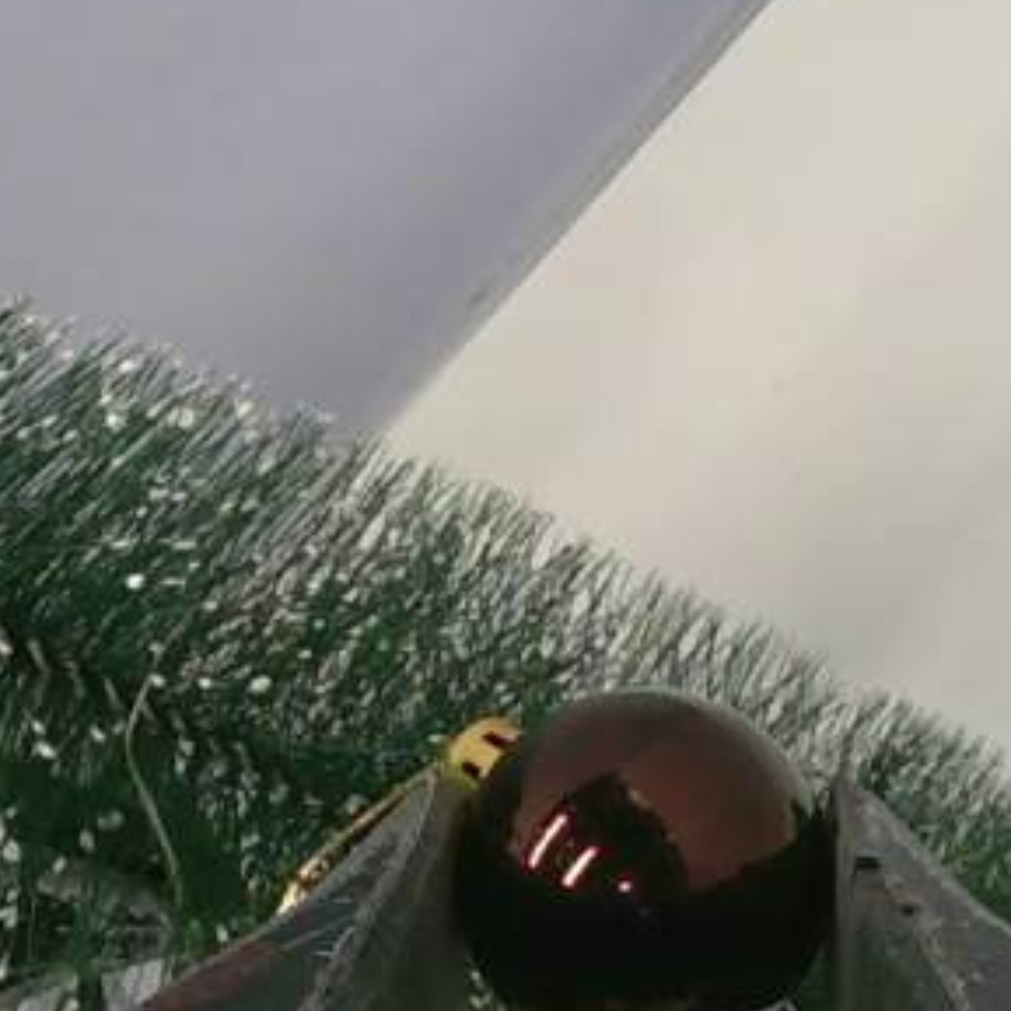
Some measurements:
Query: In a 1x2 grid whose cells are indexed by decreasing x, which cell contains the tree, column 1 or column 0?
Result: Column 1
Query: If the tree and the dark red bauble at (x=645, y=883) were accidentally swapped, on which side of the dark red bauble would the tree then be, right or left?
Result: Right
